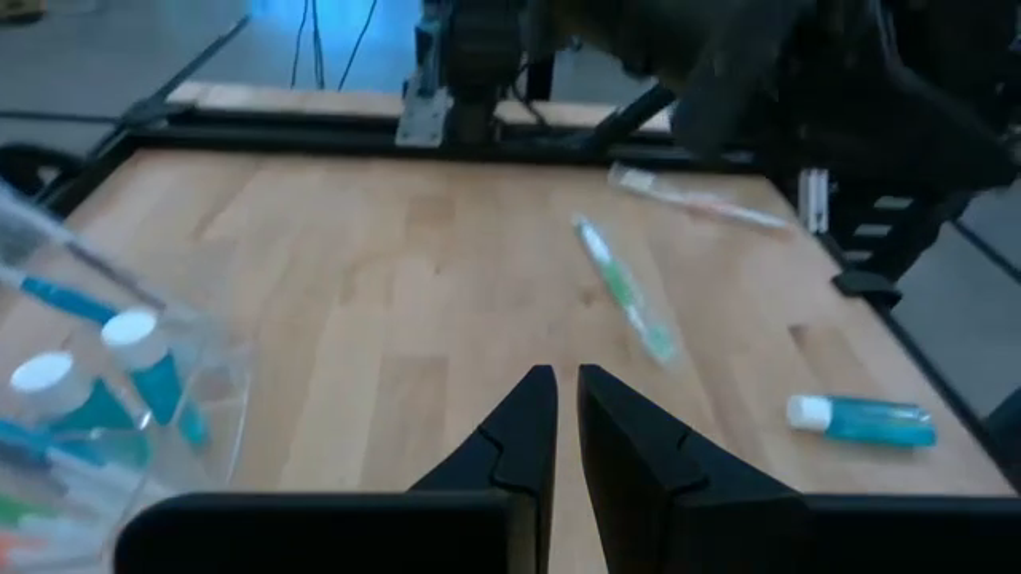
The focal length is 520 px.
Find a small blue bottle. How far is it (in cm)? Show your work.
Pixel: (849, 420)
Opposite edges: (859, 440), (864, 399)
Apparent size = √((864 - 859)² + (440 - 399)²) = 41 px
Physical size ≈ 2.8 cm
Depth = focal length × physical size / apparent size = 520 × 2.8 / 41 = 35.5 cm
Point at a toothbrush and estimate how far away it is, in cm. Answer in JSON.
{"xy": [658, 340], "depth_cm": 40.4}
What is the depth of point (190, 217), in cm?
46.9
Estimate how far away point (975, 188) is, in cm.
17.7
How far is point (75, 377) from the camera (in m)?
0.232
